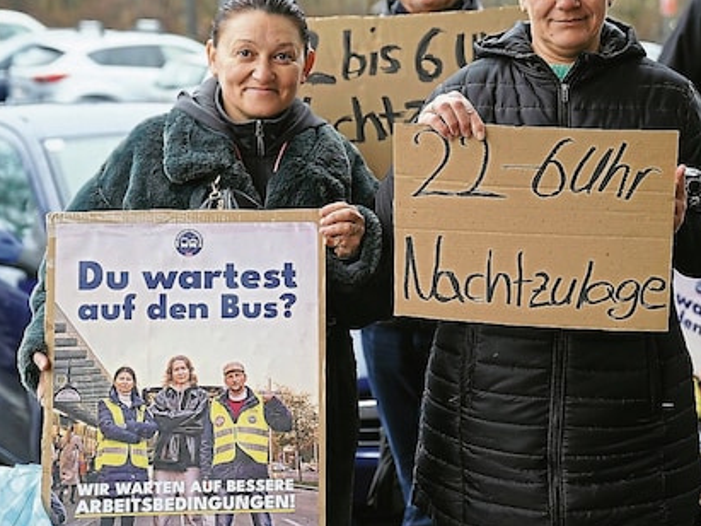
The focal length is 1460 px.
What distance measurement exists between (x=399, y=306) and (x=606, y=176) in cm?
49

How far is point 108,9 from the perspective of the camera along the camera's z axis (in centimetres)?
5249

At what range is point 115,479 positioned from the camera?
2.93m

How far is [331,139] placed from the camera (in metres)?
3.19

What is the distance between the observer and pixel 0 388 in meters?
5.52

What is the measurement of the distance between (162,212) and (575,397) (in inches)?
35.3

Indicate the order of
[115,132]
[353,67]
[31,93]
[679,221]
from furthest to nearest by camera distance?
[31,93] > [115,132] > [353,67] > [679,221]

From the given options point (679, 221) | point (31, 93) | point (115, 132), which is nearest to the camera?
point (679, 221)

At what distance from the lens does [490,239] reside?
287cm

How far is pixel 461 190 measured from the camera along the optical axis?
2.86m

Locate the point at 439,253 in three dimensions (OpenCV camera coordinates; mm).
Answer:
(176, -19, 2894)

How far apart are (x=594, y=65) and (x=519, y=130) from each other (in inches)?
9.0

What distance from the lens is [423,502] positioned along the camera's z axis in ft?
10.2

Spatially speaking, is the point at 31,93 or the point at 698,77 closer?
the point at 698,77

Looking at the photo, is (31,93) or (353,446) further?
(31,93)

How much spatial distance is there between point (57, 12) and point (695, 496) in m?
52.3

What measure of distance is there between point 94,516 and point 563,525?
0.94 metres

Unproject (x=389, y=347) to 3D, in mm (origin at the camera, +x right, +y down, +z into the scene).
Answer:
(106, 228, 3927)

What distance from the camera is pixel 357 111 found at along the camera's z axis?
4086mm

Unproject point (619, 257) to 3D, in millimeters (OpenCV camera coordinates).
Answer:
(525, -12, 2817)

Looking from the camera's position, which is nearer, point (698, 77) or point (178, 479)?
point (178, 479)

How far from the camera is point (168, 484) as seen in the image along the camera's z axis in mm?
2934

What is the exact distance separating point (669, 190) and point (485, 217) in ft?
1.19
